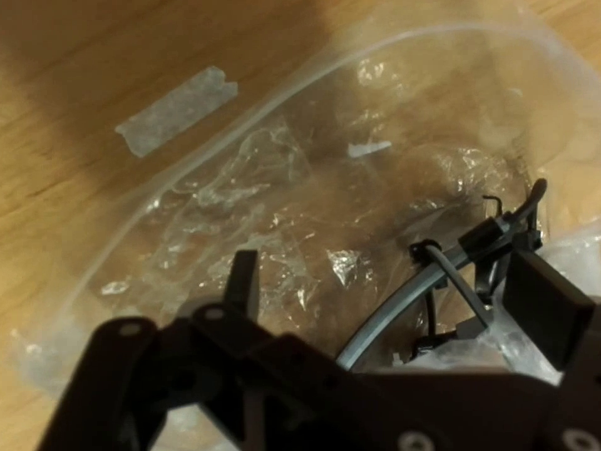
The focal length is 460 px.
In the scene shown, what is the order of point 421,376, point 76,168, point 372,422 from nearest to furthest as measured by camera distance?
point 372,422
point 421,376
point 76,168

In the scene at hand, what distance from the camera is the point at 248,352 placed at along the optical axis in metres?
0.093

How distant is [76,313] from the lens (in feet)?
0.607

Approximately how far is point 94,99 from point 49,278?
0.234 ft

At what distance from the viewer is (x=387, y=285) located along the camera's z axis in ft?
0.725

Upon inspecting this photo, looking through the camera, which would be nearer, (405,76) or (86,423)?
(86,423)

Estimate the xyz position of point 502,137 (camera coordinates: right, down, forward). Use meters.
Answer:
(0.090, -0.039, 0.204)

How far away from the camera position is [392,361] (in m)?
0.241

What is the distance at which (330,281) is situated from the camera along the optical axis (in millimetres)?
213

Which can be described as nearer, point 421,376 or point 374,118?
point 421,376

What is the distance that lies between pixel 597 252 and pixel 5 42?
0.279 m

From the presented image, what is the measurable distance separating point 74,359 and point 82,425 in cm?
13.0

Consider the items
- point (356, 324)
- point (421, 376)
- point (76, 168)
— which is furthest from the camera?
point (356, 324)

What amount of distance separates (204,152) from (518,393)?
12.7cm

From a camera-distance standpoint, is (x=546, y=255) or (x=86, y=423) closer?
(x=86, y=423)

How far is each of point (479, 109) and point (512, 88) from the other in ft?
0.055

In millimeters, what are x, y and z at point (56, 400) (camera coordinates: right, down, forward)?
(-106, 76, 200)

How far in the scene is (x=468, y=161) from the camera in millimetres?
205

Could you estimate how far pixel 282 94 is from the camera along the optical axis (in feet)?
0.552

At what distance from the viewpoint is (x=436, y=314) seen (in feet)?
0.770

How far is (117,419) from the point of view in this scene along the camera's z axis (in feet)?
0.262

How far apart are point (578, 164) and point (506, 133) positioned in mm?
48

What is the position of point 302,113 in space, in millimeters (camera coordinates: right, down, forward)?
(1, -42, 174)
